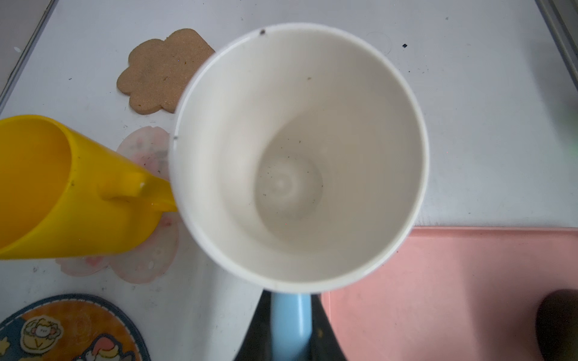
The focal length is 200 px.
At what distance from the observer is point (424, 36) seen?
0.893ft

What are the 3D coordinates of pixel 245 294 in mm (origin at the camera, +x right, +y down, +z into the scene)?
(-39, 101, 185)

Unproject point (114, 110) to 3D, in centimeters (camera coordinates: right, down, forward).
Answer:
(-21.2, -7.5, 24.7)

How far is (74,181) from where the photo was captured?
0.114 meters

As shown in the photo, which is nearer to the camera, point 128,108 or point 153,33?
point 128,108

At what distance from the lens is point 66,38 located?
0.937 ft

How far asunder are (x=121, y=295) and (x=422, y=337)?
10.57 inches

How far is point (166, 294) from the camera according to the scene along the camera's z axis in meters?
0.187

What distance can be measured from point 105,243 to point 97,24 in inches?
12.59

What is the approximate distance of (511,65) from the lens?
0.836ft

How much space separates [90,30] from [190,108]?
0.374 metres

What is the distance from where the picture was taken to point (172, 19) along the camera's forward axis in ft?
0.952

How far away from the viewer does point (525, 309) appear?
175 millimetres

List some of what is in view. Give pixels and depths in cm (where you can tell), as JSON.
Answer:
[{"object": "pink flower coaster", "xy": [147, 259], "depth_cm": 19.5}, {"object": "light blue mug", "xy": [300, 156]}, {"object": "cartoon-printed blue round coaster", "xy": [62, 328], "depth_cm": 17.9}, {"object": "yellow mug", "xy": [47, 187]}]

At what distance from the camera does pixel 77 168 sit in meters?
0.117

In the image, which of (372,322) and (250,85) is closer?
(250,85)

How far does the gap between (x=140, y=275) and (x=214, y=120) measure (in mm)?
189

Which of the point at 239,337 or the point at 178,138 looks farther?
the point at 239,337
